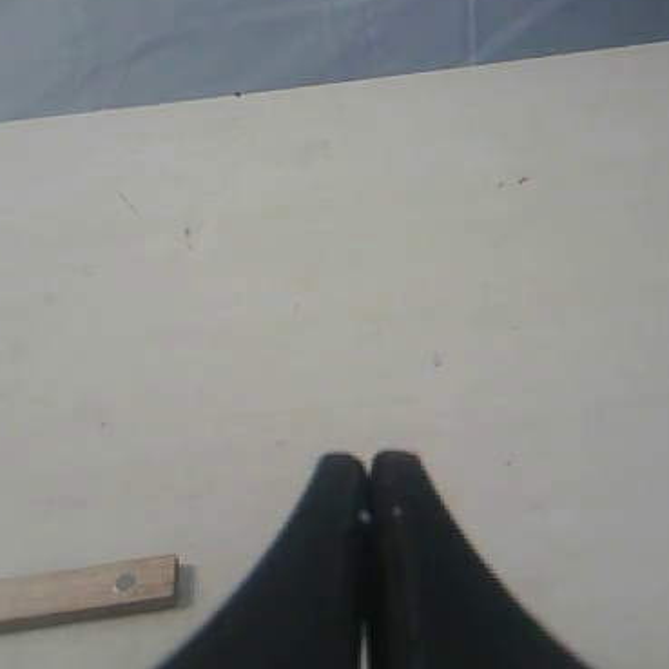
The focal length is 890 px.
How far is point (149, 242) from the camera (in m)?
0.524
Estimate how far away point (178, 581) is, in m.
0.329
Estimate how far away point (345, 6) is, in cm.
83.5
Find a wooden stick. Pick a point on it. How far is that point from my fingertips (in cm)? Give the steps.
Where the fingertips would meet: at (370, 522), depth ≈ 12.0 cm
Wooden stick: at (136, 584), depth ≈ 32.4 cm
Ahead = object depth - fingertip depth = 32.4 - 12.0 = 20.4 cm
Right of the fingertips ≈ -8.5 cm
Down from the fingertips ≈ 7.6 cm
Total distance = sqrt(ahead^2 + right^2 + down^2) = sqrt(20.4^2 + (-8.5)^2 + 7.6^2) = 23.4 cm
